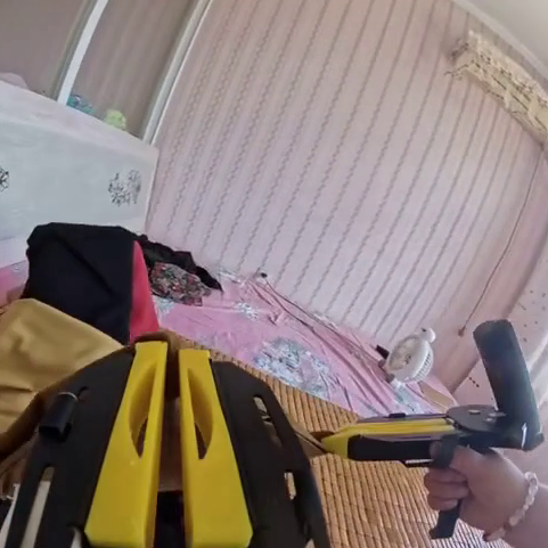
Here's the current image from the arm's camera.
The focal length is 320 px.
[INFO] pixel x=168, y=229 depth value: 1.90 meters
[INFO] deeper of pixel x=340, y=375 and pixel x=247, y=130: Pixel x=247, y=130
[INFO] estimated depth of pixel x=106, y=321: 0.48 meters
